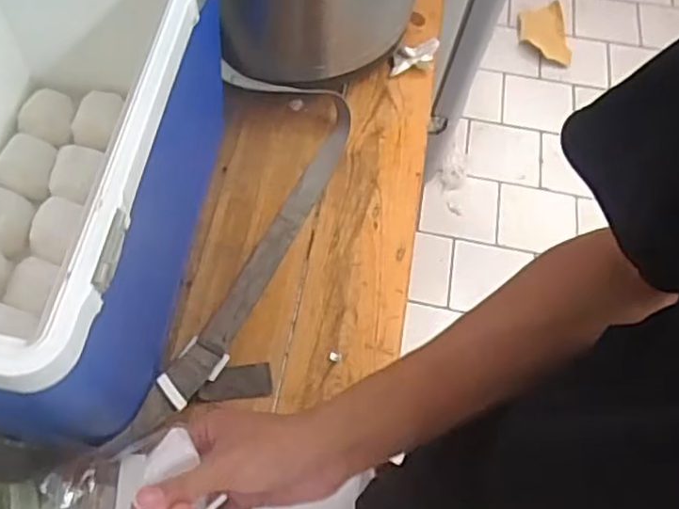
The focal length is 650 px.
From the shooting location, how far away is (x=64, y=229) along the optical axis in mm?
725

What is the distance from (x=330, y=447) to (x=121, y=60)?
0.585m

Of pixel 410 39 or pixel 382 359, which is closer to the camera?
pixel 382 359

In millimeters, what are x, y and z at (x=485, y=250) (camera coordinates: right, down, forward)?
(351, -12, 1659)

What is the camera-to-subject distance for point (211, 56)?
0.803 meters

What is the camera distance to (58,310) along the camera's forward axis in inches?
16.39

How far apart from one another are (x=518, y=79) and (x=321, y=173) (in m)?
1.184

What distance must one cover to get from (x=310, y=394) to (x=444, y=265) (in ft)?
3.053

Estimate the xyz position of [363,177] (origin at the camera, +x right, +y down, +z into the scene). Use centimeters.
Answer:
(3.0, -10.7, 90.1)

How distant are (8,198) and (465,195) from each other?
3.974ft

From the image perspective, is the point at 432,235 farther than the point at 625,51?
No

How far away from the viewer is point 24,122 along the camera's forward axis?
0.775 m

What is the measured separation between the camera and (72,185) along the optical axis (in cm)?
74.4

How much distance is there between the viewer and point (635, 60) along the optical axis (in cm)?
205.7

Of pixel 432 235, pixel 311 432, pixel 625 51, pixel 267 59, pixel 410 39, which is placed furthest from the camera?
pixel 625 51

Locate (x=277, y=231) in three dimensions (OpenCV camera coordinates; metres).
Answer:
(-0.081, -0.030, 0.839)

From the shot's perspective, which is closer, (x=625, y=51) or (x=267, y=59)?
(x=267, y=59)

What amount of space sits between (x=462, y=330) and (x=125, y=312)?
0.409 m

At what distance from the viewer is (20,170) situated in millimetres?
755

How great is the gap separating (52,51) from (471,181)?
46.49 inches

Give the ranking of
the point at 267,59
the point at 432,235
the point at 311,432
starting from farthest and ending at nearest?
the point at 432,235
the point at 267,59
the point at 311,432

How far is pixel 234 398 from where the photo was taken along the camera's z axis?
745 mm

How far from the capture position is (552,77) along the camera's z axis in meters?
1.942
